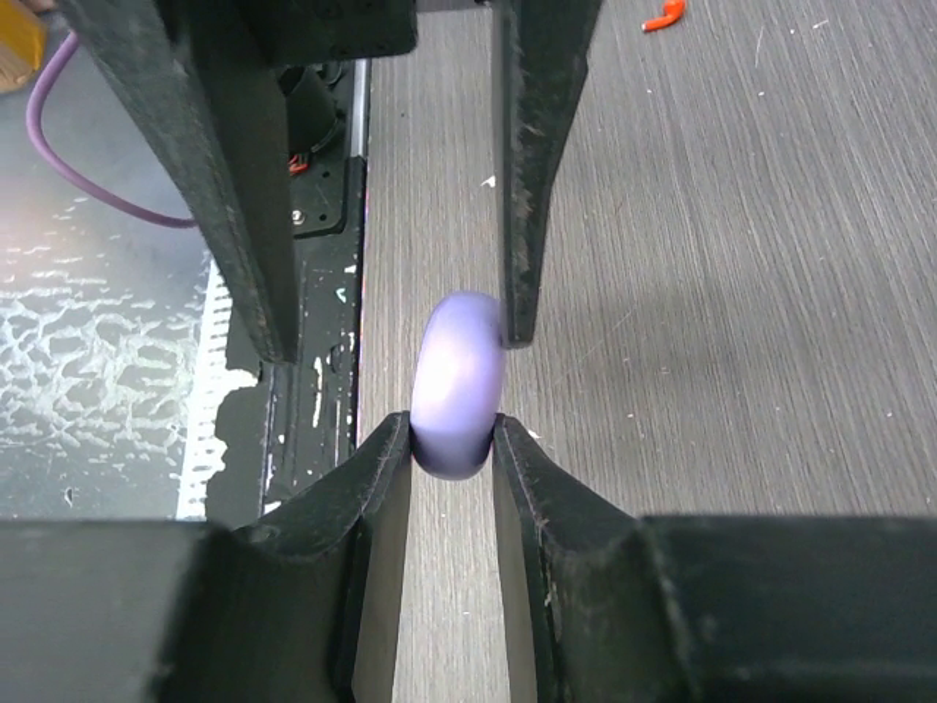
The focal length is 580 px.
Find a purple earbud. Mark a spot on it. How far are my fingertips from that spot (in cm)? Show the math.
Where the fingertips would meet: at (452, 427), depth ≈ 14.9 cm
Purple earbud: at (460, 366), depth ≈ 12.8 cm
Ahead = object depth - fingertip depth = 12.8 - 14.9 = -2.1 cm
Right of the fingertips ≈ 0.2 cm
Down from the fingertips ≈ -1.6 cm
Distance = sqrt(ahead^2 + right^2 + down^2) = sqrt((-2.1)^2 + 0.2^2 + (-1.6)^2) = 2.6 cm
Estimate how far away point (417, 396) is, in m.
0.131
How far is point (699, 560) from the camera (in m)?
0.033
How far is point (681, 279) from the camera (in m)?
0.353
